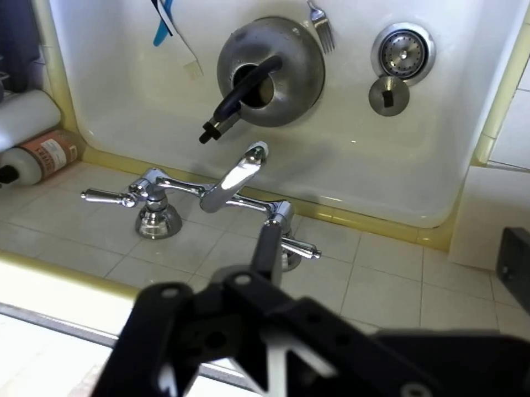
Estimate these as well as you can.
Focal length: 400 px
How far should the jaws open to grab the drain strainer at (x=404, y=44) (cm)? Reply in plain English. The breadth of the drain strainer at (x=404, y=44) is about 10.9 centimetres.
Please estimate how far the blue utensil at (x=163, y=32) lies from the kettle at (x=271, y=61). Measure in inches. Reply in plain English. The 3D distance between the blue utensil at (x=163, y=32) and the kettle at (x=271, y=61) comes to 11.0 inches.
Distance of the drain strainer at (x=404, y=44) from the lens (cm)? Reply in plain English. In camera coordinates, the drain strainer at (x=404, y=44) has a depth of 71.1 centimetres.
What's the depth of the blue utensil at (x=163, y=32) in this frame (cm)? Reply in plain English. The distance from the camera to the blue utensil at (x=163, y=32) is 80.2 centimetres.
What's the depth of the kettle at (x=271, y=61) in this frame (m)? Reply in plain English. The estimated depth of the kettle at (x=271, y=61) from the camera is 0.673 metres.
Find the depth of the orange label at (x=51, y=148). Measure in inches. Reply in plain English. In camera coordinates, the orange label at (x=51, y=148) has a depth of 28.3 inches.
